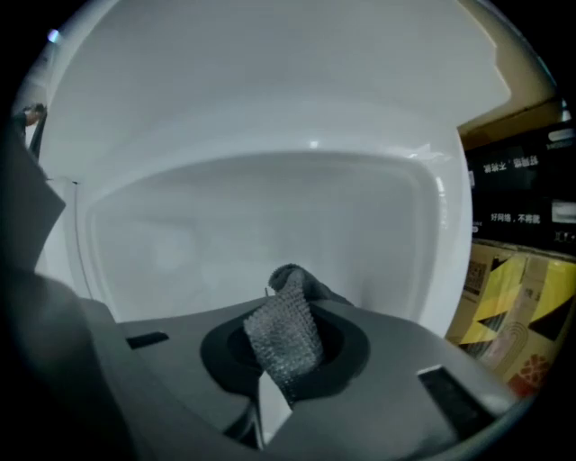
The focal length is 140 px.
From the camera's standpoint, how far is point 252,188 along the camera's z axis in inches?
8.31

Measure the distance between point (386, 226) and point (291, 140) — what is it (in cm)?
22.7

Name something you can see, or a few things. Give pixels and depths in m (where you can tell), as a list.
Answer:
- grey mesh cloth [287,329]
- cabinet [270,207]: 0.213 m

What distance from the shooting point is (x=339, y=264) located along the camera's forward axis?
21.5 cm

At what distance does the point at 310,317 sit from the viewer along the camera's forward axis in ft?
0.245

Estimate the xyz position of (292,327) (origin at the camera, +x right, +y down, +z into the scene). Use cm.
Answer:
(0.1, 5.4, 6.7)

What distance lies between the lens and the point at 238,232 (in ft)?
0.700

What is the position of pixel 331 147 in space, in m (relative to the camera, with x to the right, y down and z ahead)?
(0.073, -0.144, 0.208)

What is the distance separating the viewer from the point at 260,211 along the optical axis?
213 millimetres

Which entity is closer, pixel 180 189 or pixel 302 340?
pixel 302 340

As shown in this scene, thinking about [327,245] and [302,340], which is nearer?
[302,340]

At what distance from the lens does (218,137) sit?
204mm

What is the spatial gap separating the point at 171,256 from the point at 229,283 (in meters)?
0.131

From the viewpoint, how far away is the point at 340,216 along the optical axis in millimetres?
214

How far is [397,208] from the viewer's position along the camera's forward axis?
8.27 inches

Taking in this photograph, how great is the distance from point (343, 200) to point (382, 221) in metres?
0.082
